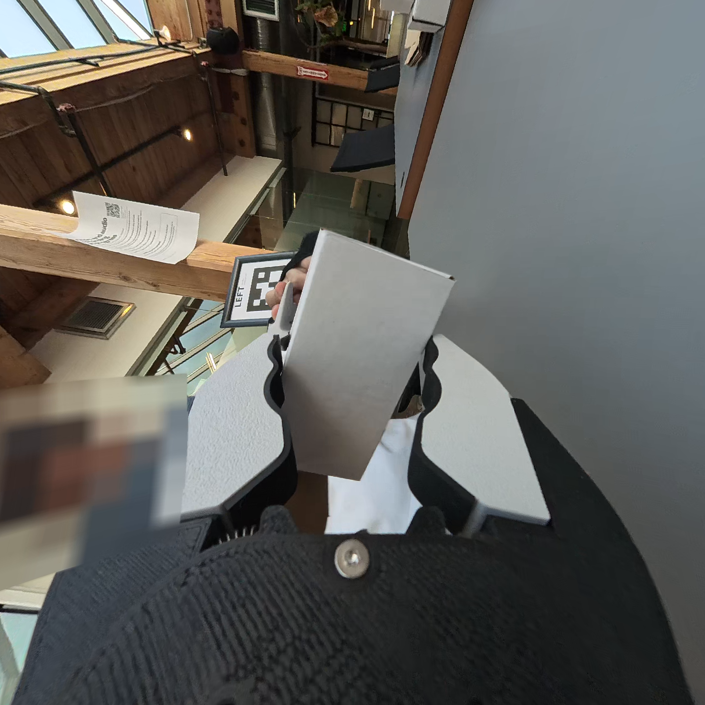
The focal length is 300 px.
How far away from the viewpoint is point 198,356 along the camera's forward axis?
3701 millimetres

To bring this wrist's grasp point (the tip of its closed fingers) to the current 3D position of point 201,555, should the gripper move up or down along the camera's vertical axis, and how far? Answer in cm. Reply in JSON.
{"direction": "down", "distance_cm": 4.2}

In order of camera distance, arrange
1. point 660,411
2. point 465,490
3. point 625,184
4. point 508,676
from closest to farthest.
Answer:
point 508,676 < point 465,490 < point 660,411 < point 625,184

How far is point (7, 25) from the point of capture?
2751mm

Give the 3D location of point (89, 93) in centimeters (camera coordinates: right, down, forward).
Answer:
(-212.8, -209.5, 238.9)

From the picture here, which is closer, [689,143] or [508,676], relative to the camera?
[508,676]

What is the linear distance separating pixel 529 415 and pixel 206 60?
569.8 centimetres

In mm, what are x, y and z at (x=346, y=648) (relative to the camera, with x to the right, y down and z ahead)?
(-1, 41, 41)

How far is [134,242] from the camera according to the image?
3.606 feet

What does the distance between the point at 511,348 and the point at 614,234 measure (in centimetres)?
8.4

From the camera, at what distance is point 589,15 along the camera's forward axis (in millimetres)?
174

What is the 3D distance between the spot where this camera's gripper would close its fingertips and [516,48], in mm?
327

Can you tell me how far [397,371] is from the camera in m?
0.124

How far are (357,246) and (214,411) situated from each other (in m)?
0.070

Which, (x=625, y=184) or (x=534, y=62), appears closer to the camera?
(x=625, y=184)

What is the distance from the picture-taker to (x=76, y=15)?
338.9 cm

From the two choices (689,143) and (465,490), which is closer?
(465,490)

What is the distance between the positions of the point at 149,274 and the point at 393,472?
118.1 cm

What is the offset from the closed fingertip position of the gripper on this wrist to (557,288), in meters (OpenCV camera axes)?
(0.114, -0.028, 0.020)

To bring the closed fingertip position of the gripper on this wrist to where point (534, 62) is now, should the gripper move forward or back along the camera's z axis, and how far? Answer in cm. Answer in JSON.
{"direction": "forward", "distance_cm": 8.4}

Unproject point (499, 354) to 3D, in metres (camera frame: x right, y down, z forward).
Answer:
(0.106, 0.001, 0.214)

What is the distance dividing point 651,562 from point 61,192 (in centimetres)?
389.6

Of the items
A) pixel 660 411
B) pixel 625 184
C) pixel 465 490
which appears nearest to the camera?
pixel 465 490

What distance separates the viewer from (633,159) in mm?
130

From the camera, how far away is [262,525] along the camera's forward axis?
58 millimetres

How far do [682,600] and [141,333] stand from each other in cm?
304.4

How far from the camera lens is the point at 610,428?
0.122m
